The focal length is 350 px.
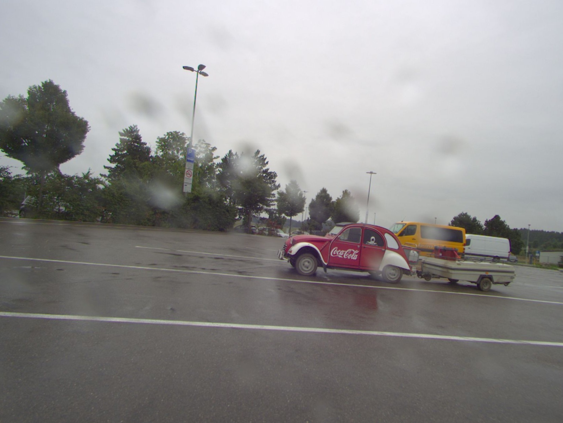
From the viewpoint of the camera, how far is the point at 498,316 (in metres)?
6.49

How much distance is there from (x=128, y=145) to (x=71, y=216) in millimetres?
38668

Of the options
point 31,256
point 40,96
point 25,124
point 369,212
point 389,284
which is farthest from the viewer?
point 369,212

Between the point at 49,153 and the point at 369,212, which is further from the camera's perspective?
the point at 369,212

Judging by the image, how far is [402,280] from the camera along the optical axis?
9228mm

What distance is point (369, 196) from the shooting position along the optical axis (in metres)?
48.5

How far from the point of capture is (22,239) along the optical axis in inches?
381

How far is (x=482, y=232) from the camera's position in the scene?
37385 mm

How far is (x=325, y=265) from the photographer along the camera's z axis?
8994 millimetres

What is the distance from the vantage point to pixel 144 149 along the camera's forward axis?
57151mm

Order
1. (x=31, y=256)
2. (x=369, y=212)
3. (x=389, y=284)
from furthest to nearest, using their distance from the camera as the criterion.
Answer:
(x=369, y=212)
(x=389, y=284)
(x=31, y=256)

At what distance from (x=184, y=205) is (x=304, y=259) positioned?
1559 centimetres

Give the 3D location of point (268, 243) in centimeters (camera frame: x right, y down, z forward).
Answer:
(-65, 164, 1835)

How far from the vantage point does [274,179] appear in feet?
176

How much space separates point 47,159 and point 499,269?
1889cm

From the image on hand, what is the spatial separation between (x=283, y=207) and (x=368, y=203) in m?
19.9

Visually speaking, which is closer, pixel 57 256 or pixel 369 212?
pixel 57 256

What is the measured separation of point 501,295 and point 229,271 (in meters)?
7.41

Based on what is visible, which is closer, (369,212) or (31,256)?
(31,256)

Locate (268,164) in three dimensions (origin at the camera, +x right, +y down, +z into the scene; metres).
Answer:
(-1.91, -6.96, 53.70)

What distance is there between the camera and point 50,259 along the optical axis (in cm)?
753

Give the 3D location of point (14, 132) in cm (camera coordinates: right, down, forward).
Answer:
(-1192, -338, 1646)

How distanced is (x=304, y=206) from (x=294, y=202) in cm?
162
